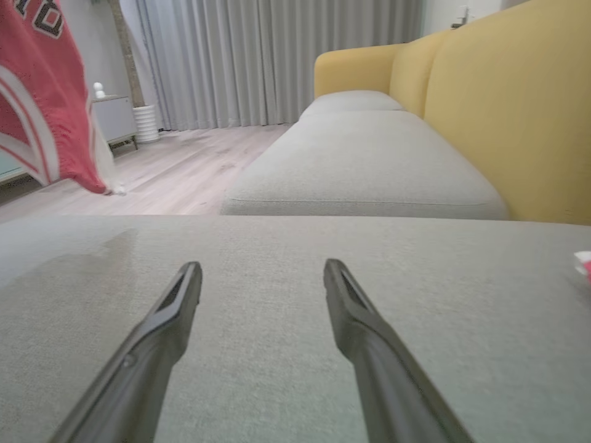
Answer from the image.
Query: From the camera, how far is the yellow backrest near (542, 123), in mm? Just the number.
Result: 579
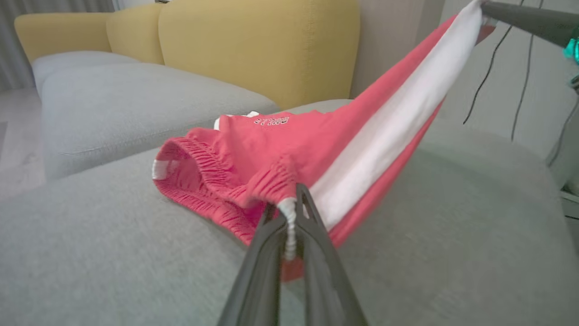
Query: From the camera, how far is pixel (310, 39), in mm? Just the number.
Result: 638
